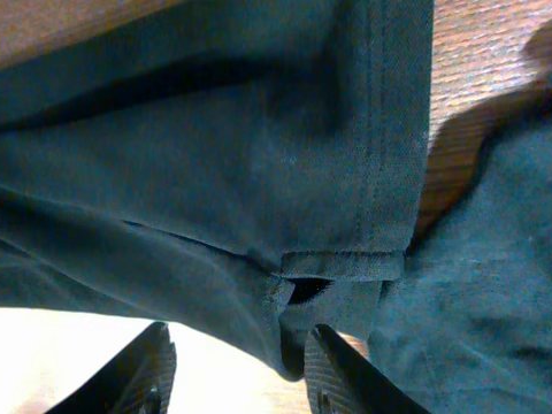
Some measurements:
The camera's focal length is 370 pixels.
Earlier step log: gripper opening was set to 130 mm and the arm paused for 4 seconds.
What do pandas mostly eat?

Pandas mostly eat bamboo.

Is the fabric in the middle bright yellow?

No, the fabric in the middle is a dark blue-green.

Work out how far the surface at <320, 221> is from the camera's viewpoint. I need it in cm.

15.1 cm

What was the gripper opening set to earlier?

The gripper opening was set to 130 mm.

Give the range difference of the surface at <458, 395> relative to the surface at <323, 109>. I need it in cm.

3.4 cm

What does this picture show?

It shows a gripper's two dark fingers near folded dark fabric on a wood-grain surface.

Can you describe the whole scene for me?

Dark blue-green fabric with folds and a stitched hem lies across a brown wood-grain surface, with more dark fabric on the right. Two dark, ridged gripper fingers reach in from the bottom edge, and the lower left is very brightly lit.

